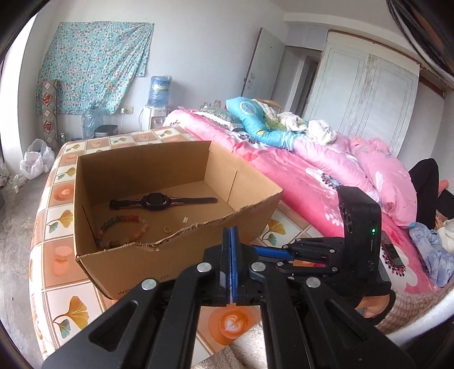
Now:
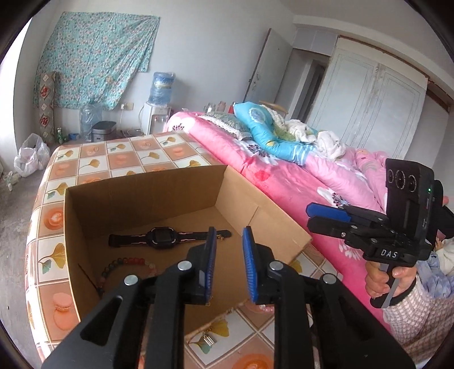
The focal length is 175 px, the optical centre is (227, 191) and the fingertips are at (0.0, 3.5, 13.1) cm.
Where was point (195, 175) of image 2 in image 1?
[184, 150]
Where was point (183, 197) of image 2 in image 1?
[175, 168]
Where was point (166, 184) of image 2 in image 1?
[161, 156]
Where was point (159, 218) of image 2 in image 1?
[154, 188]
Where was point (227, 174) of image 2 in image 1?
[212, 148]
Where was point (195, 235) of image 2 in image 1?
[184, 199]
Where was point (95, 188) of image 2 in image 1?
[101, 157]
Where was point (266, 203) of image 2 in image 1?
[243, 166]
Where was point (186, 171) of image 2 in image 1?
[177, 145]
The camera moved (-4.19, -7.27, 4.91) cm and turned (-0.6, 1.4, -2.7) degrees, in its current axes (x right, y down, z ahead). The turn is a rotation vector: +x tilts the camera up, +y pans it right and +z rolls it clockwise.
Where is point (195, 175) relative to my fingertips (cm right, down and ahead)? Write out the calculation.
In image 1: (184, 150)
Lens distortion: too large to triangulate
Depth ≈ 31.7 cm
Right of the camera = (x − centre x) × depth ÷ focal length = (195 − 227) × 31.7 ÷ 175 = -5.8 cm
Down from the camera = (y − centre y) × depth ÷ focal length = (175 − 191) × 31.7 ÷ 175 = -2.9 cm
From the fingertips = (right, down, depth) − fingertips = (-5.8, -2.9, 31.7) − (0.0, 3.5, 13.1) = (-5.8, -6.4, 18.6) cm
Would the fingertips close on that exact spot? no
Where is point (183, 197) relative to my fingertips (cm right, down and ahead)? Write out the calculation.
In image 1: (175, 168)
Lens distortion: small
Without the rotation = (175, 168) rotated by (0.6, -1.4, 2.7) degrees = (171, 163)
Shift in y = 163 − 197 = -34 px
Pixels from centre = 163 − 191 = -28 px
Depth = (focal length × move down − pixels from centre × move ahead) ÷ shift = (175 × (-7.27) − (-28) × 4.91) ÷ (-34) = (-1272.25 − (-137.48)) ÷ (-34) = -1134.77 ÷ (-34) = 33.4 cm
Right of the camera = (x − centre x) × depth ÷ focal length = (183 − 227) × 33.4 ÷ 175 = -8.4 cm
Down from the camera = (y − centre y) × depth ÷ focal length = (197 − 191) × 33.4 ÷ 175 = 1.1 cm
From the fingertips = (right, down, depth) − fingertips = (-8.4, 1.1, 33.4) − (0.0, 3.5, 13.1) = (-8.4, -2.4, 20.3) cm
Would the fingertips close on that exact spot? no
